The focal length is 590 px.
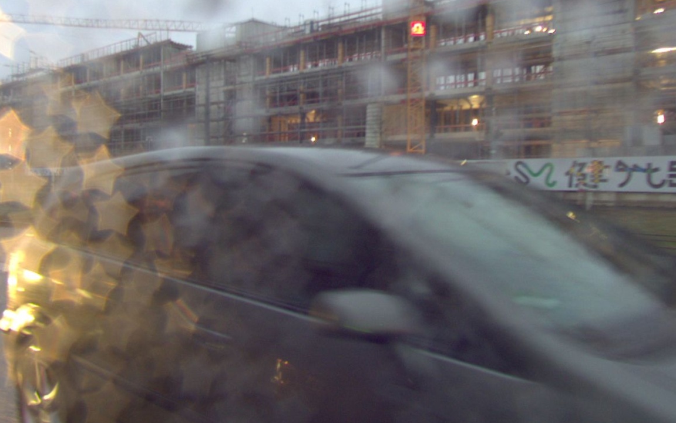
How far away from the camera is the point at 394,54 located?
54134 millimetres

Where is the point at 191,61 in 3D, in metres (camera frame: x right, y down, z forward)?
(-18.39, -18.29, 72.19)

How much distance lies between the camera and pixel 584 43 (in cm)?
4331

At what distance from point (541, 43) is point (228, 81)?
3832 centimetres

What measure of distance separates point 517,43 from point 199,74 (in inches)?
1659

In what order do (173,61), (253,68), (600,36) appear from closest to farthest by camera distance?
(600,36) < (253,68) < (173,61)

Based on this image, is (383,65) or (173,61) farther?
(173,61)

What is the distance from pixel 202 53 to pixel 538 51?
40.1 m

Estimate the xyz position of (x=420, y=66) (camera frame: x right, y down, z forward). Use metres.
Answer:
(7.67, -13.24, 54.27)

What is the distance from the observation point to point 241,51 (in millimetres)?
66073

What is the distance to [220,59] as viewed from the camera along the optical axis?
6965 cm

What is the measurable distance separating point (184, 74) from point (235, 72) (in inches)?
423

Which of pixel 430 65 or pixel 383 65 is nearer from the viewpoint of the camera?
pixel 430 65

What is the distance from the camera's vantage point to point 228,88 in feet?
230

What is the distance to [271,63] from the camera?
65.6 meters

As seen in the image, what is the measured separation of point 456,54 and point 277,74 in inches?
864

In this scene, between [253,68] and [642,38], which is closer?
[642,38]

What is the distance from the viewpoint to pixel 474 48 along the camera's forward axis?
4894 centimetres

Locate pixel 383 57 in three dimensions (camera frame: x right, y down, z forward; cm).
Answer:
(432, -1420, 5509)

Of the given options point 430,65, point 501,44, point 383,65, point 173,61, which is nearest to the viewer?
point 501,44

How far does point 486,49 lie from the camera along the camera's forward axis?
158 feet

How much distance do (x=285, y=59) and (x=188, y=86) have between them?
14362mm

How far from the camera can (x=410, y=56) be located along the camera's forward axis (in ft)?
161
